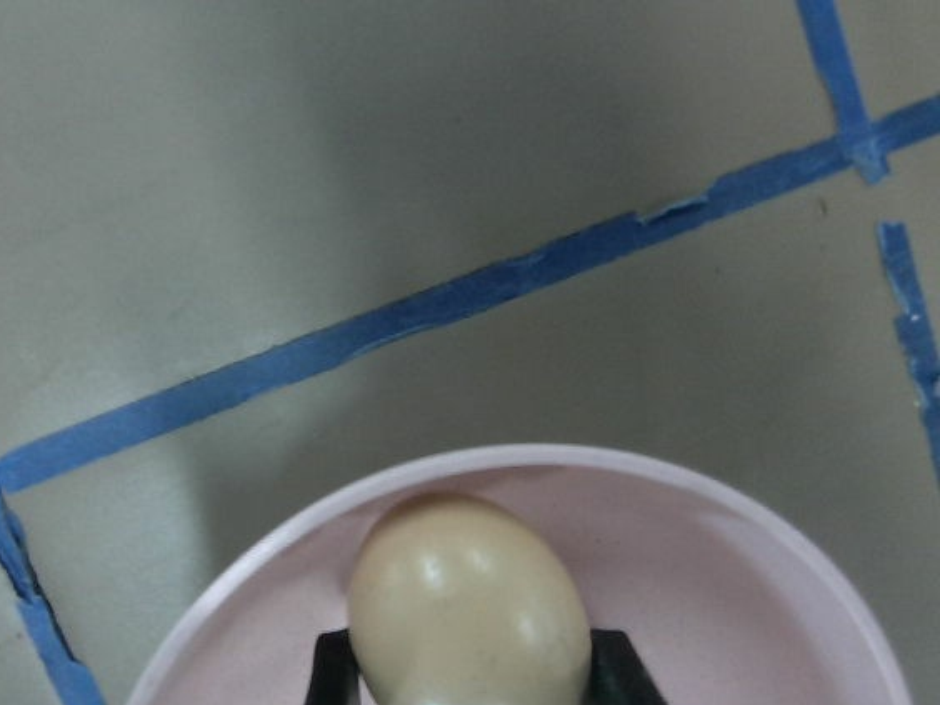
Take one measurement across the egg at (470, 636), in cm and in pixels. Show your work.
Actual size ≈ 4.8 cm
Endpoints: (350, 636), (589, 636)
Size in pixels = 589 − 350 = 239 px
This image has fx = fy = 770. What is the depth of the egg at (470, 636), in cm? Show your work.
Distance = focal length × actual size / size in pixels = 770 × 4.8 / 239 = 15.5 cm
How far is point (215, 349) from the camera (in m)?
0.19
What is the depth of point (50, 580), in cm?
18.9
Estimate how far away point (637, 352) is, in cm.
19.9
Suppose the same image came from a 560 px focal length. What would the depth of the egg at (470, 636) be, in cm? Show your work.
Distance = focal length × actual size / size in pixels = 560 × 4.8 / 239 = 11.2 cm
